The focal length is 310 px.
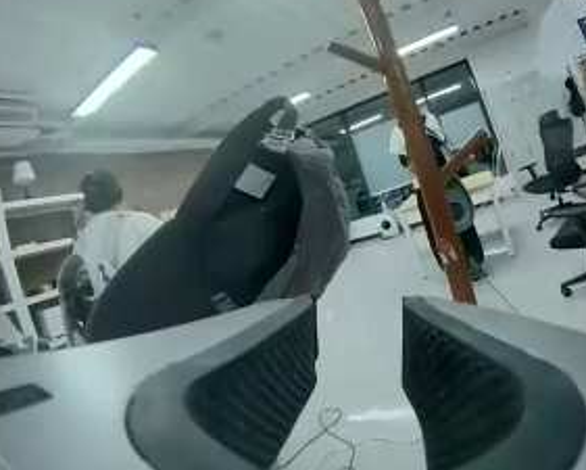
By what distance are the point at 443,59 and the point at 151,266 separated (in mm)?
5434

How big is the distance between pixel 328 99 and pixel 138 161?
3233 mm

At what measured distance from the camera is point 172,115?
442.6 cm

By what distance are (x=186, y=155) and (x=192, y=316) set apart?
207.46 inches

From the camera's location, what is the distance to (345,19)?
2.81 metres

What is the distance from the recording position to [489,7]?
2.90m

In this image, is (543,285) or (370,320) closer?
(543,285)

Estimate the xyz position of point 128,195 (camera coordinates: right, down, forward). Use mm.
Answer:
(-2279, -453, 4235)

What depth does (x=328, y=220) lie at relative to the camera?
8.58 inches

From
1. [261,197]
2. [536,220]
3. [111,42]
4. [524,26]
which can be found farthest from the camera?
[524,26]

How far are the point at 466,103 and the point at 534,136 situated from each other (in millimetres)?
1264

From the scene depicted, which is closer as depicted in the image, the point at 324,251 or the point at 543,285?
the point at 324,251

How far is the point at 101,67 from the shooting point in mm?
2604

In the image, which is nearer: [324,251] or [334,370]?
[324,251]

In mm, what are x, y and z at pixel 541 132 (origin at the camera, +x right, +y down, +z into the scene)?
(2740, -1000, 2685)

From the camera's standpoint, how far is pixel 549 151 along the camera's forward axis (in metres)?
2.62

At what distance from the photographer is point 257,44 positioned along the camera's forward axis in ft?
9.79

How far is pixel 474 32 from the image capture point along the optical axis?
3.60 m

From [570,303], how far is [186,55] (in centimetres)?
385.5

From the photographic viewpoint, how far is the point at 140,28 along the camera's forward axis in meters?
2.20

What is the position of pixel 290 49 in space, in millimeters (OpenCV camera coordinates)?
(-88, -2128, 3245)

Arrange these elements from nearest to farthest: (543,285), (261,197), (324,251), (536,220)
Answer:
1. (324,251)
2. (261,197)
3. (543,285)
4. (536,220)

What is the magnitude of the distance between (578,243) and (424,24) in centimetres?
330.3
